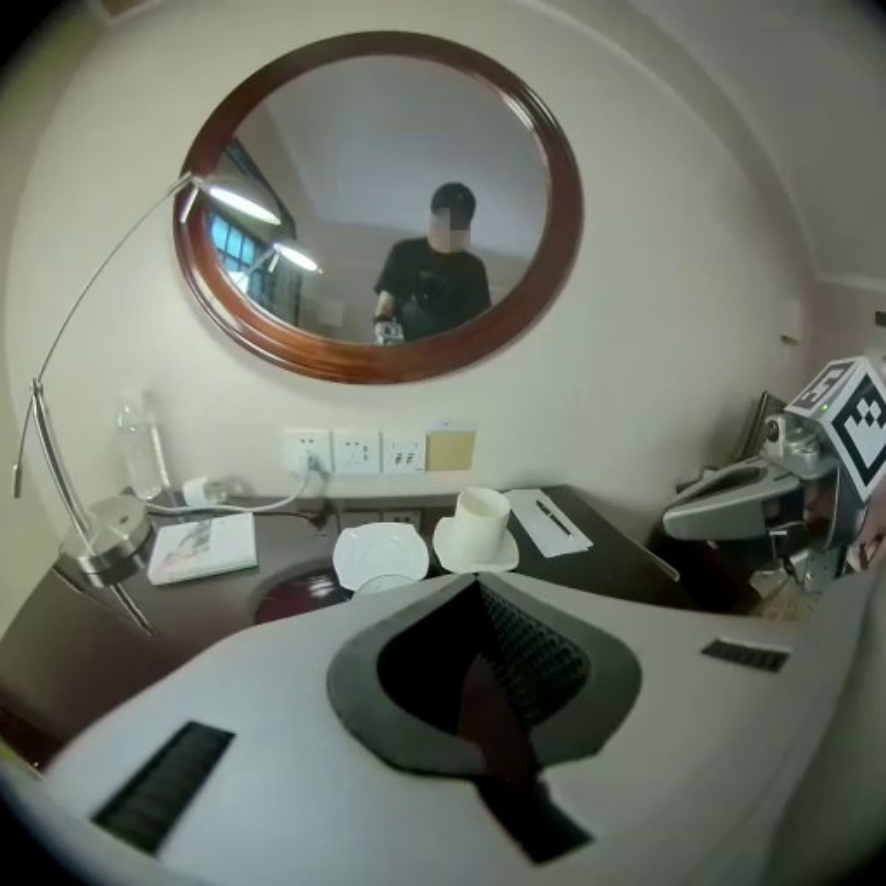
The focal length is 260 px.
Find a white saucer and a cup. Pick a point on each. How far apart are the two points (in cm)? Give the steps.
White saucer: at (506, 561), depth ≈ 40.2 cm
Cup: at (478, 530), depth ≈ 37.3 cm
Gap in the image plane ≈ 8.0 cm
Depth gap = 40.2 − 37.3 = 2.9 cm
Distance = √(gap in the image plane² + depth gap²) = √(8.0² + 2.9²) = 8.5 cm
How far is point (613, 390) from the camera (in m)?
0.659
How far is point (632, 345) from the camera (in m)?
0.630
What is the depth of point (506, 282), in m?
0.464
